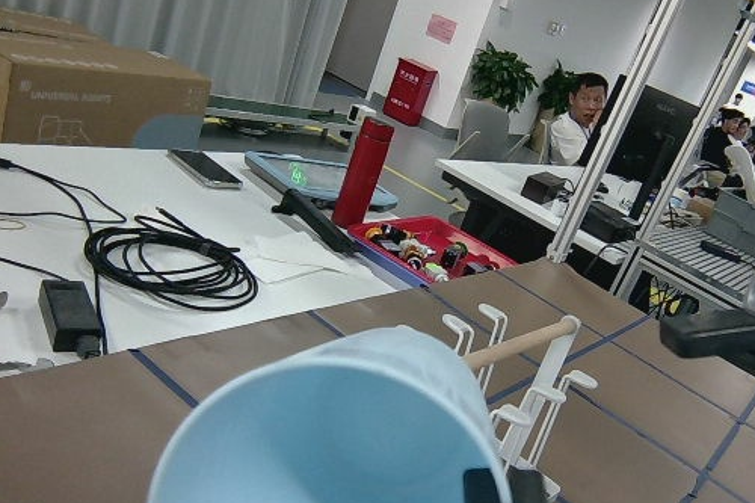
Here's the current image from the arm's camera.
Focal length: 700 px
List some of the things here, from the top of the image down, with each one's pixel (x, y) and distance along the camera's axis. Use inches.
red cylindrical bottle: [370, 150]; 52.8 in
smartphone: [201, 166]; 54.2 in
red tray: [455, 254]; 54.1 in
black cable: [222, 283]; 39.6 in
black power adapter: [71, 322]; 29.5 in

